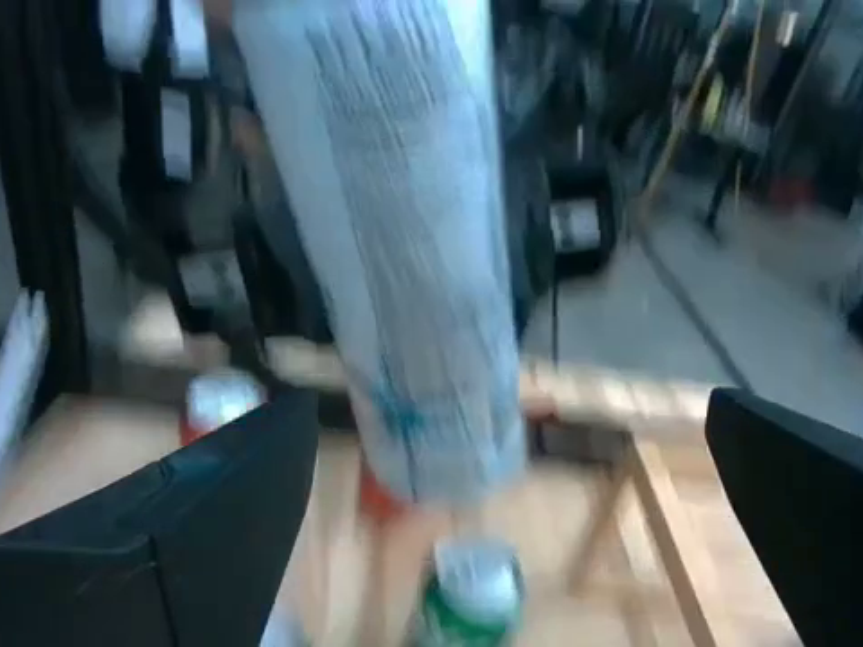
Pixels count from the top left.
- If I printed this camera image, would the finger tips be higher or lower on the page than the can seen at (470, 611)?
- higher
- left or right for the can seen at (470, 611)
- left
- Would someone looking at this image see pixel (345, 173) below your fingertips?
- no
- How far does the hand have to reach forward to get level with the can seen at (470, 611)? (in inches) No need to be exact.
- about 6 inches
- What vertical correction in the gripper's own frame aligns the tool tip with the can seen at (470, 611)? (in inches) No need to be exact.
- down: 8 inches
